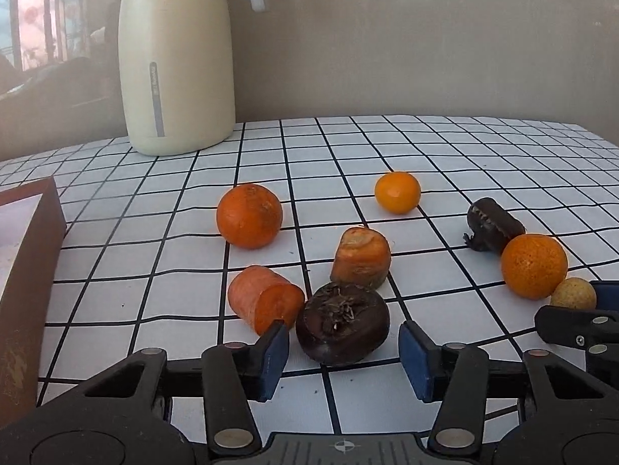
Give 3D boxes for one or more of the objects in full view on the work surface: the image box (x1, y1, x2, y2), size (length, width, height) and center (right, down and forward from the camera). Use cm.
- dark eggplant piece: [296, 283, 390, 366], [3.3, 3.3, 2.7], [1.4, 4.3, 15.7] cm

